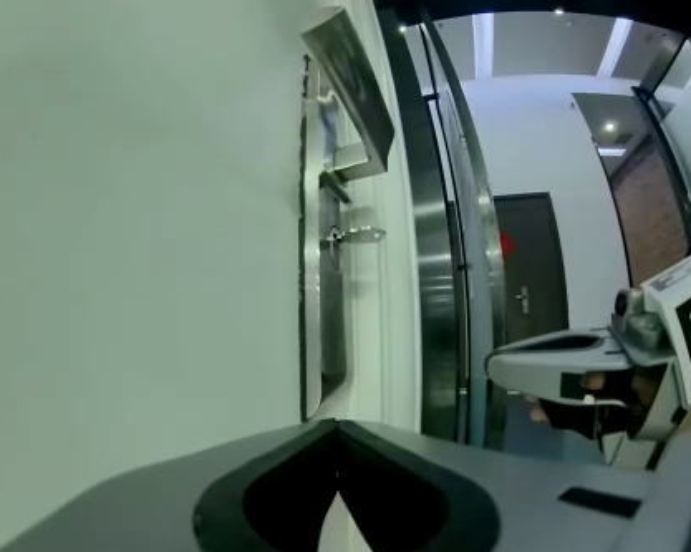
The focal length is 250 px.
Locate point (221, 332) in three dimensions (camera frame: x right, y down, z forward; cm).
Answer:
(-5.5, 2.5, 10.1)

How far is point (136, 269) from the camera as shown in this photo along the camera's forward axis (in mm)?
69

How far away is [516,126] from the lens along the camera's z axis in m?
2.885

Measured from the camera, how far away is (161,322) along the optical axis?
0.076 meters

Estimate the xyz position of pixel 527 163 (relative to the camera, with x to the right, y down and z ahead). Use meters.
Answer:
(2.402, -1.511, 2.787)

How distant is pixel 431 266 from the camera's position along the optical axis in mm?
515

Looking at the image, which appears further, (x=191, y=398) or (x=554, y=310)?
(x=554, y=310)

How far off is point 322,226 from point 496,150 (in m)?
3.823

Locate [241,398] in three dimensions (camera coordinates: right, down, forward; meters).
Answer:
(-0.050, 0.058, 0.105)

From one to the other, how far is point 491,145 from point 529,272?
1.776 meters

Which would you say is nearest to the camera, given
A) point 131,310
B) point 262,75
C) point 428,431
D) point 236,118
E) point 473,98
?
point 131,310

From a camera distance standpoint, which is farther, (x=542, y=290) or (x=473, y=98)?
(x=473, y=98)

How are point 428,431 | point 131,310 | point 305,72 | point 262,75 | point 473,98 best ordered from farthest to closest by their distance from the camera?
1. point 473,98
2. point 428,431
3. point 305,72
4. point 262,75
5. point 131,310

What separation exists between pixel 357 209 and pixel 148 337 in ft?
0.699

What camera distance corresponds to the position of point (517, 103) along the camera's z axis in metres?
2.909

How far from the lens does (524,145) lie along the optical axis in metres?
2.827

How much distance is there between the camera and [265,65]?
14.5cm

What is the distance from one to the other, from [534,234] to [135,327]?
3558mm

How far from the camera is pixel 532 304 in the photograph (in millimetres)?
2562

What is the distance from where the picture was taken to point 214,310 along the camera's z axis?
100 millimetres

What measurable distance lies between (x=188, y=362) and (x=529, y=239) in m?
3.495

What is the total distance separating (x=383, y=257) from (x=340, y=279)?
7.5 cm

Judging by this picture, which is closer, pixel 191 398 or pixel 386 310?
pixel 191 398
